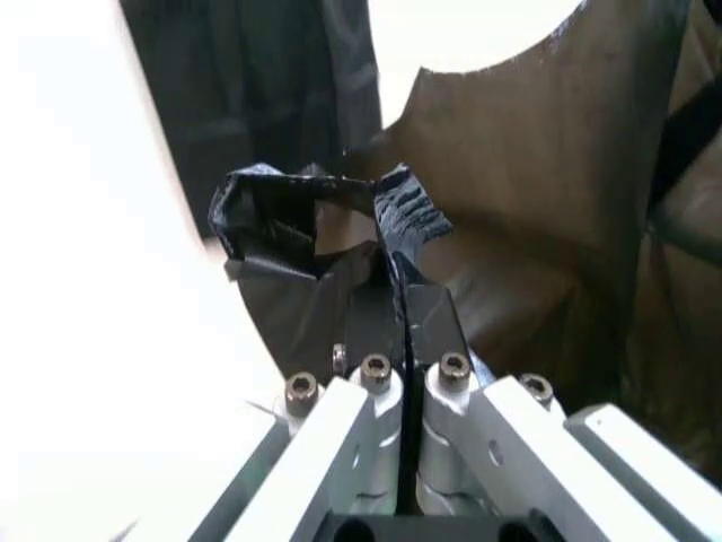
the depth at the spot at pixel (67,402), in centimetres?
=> 48.8 cm.
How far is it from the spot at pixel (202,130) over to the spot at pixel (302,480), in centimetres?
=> 43.1 cm.
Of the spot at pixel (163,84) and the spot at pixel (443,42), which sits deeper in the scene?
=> The spot at pixel (443,42).
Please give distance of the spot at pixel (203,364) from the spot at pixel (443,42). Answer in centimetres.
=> 57.0 cm.
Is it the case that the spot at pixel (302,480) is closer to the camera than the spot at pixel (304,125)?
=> Yes.
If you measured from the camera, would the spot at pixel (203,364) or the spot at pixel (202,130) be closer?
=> The spot at pixel (202,130).
